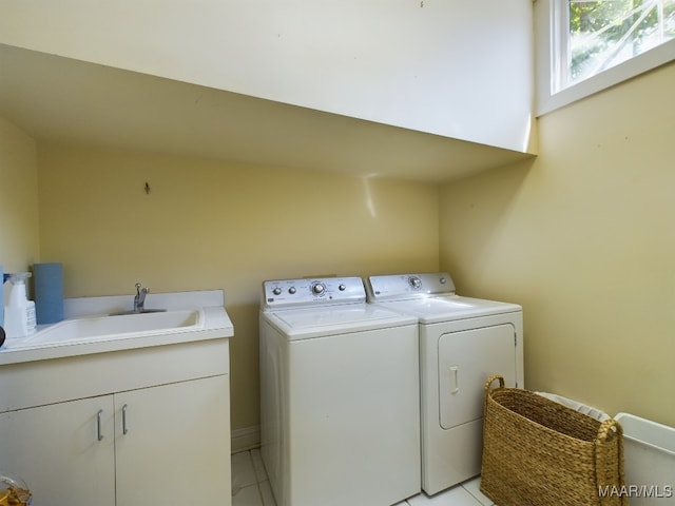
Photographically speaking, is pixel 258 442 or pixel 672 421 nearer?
pixel 672 421

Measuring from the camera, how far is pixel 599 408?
1466mm

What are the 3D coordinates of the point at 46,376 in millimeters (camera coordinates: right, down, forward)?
(-999, 426, 964)

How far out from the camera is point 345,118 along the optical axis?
4.00 feet

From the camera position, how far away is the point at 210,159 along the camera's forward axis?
1789 millimetres

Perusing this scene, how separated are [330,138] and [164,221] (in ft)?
3.62

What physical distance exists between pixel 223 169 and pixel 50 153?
0.84 meters

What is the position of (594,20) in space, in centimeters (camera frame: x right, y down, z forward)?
(141, -128, 154)

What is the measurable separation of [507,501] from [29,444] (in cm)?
200

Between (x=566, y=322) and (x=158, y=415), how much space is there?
210 centimetres

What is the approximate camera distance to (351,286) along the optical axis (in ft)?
6.12

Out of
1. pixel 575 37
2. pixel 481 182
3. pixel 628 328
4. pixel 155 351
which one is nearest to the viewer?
pixel 155 351

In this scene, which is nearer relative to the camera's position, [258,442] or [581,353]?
[581,353]

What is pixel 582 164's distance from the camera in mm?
1510

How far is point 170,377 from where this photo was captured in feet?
3.64

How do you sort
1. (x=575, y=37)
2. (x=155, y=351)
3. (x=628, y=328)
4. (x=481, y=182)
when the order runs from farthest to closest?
(x=481, y=182), (x=575, y=37), (x=628, y=328), (x=155, y=351)

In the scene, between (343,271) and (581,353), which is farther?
(343,271)

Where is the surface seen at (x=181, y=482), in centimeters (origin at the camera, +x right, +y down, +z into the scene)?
(-63, 93, 113)

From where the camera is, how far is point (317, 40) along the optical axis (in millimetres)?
1127

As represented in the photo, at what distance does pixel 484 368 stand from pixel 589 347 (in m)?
0.56

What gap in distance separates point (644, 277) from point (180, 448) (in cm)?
217

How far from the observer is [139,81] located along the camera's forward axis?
37.4 inches

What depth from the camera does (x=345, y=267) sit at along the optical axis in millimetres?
2146
